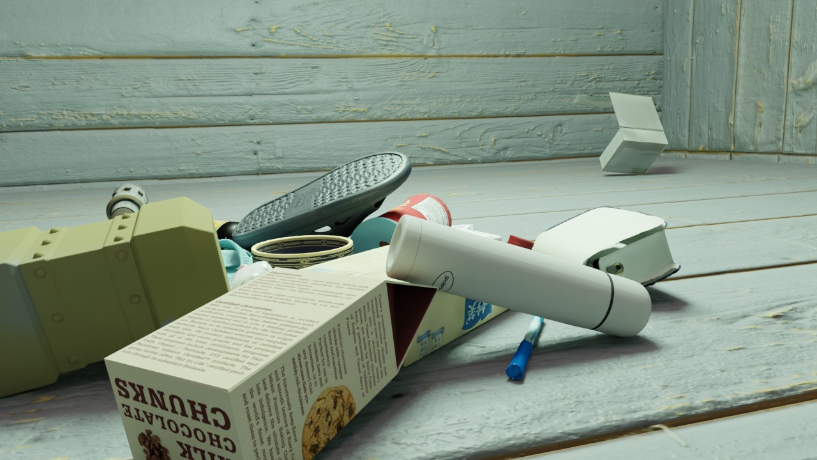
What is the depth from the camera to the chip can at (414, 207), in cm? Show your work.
Edge pixels: (350, 237), (447, 207)
Physical size across the view ~ 14.1 cm
Size in the image = sqrt((447 - 350)**2 + (237 - 207)**2) = 102 px
Focal length ~ 590 px
Depth = focal length * physical size / size in the image = 590 * 14.1 / 102 = 81.6 cm
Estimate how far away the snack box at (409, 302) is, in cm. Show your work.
Edge pixels: (306, 268), (505, 310)
Physical size across the view ~ 19.9 cm
Size in the image = sqrt((505 - 306)**2 + (310 - 268)**2) = 203 px
Depth = focal length * physical size / size in the image = 590 * 19.9 / 203 = 57.8 cm
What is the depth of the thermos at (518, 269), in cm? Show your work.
Edge pixels: (390, 244), (650, 314)
Physical size across the view ~ 22.4 cm
Size in the image = sqrt((650 - 390)**2 + (314 - 244)**2) = 269 px
Depth = focal length * physical size / size in the image = 590 * 22.4 / 269 = 49.1 cm
